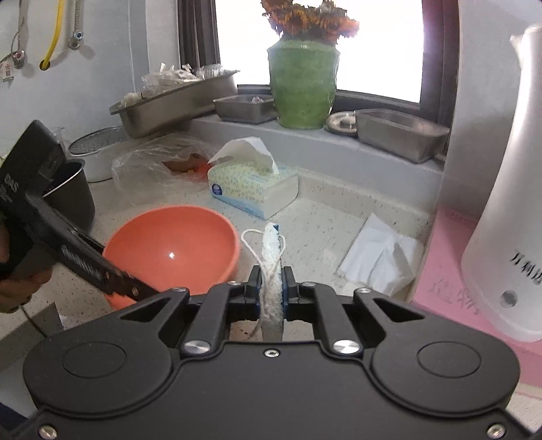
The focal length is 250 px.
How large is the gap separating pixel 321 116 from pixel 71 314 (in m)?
0.475

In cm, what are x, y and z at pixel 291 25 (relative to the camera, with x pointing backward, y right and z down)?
(-30.3, 3.0, -27.7)

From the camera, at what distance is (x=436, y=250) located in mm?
207

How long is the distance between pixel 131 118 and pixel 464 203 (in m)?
0.623

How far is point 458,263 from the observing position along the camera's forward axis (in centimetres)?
18.9

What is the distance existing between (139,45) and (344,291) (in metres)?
0.839

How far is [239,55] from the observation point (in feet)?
2.173

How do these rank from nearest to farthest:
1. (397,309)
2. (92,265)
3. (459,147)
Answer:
(397,309)
(92,265)
(459,147)

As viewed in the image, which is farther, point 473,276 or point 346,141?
point 346,141

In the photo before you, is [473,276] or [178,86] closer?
[473,276]

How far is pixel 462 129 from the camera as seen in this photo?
22.8 centimetres

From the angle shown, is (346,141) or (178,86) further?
(178,86)

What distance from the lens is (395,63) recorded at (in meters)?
0.415

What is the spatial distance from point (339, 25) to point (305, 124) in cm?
18.1

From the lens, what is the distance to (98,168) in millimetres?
504

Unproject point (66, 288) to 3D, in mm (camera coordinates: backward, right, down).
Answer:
(-251, -278, 104)

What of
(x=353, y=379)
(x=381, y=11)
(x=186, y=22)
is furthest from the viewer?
(x=186, y=22)

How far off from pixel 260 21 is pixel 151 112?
394 millimetres

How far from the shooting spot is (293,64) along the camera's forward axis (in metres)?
0.345

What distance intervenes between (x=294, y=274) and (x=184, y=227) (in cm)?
13.7

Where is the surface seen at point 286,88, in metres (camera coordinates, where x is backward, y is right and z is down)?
(-0.378, 0.025, -0.201)

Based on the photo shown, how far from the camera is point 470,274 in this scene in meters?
0.163

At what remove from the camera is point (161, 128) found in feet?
1.721
